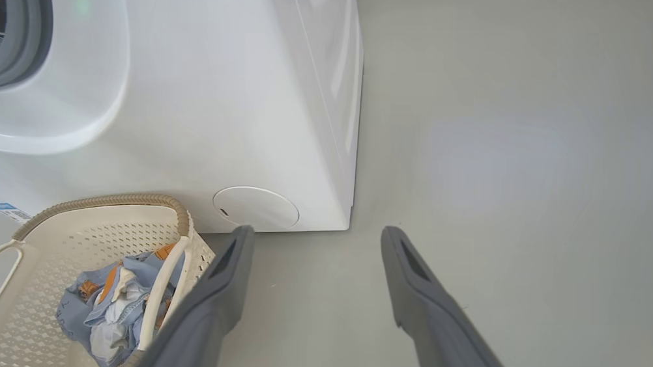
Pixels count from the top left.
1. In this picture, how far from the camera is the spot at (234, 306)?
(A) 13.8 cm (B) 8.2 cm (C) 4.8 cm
(B) 8.2 cm
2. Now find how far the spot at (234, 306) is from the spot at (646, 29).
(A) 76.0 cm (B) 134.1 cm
(A) 76.0 cm
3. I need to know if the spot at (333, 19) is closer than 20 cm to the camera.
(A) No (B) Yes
(A) No
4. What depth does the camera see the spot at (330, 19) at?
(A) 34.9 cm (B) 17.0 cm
(A) 34.9 cm
